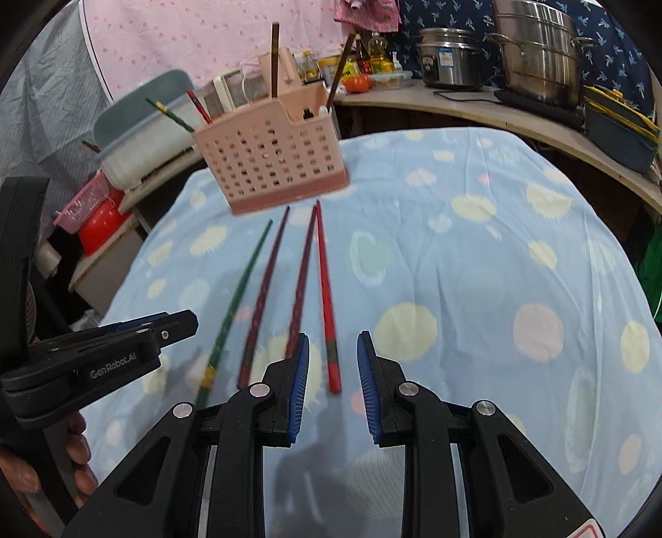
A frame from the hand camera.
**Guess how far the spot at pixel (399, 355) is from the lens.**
About 16.5 centimeters

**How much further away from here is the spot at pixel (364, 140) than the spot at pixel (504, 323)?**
About 25.9 centimeters

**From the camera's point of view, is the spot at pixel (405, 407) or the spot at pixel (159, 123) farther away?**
The spot at pixel (159, 123)

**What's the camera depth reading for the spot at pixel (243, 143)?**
About 27.9 centimeters

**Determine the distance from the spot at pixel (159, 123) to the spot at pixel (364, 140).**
About 60.3 centimeters

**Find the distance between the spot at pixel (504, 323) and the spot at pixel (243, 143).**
About 33.7 centimeters

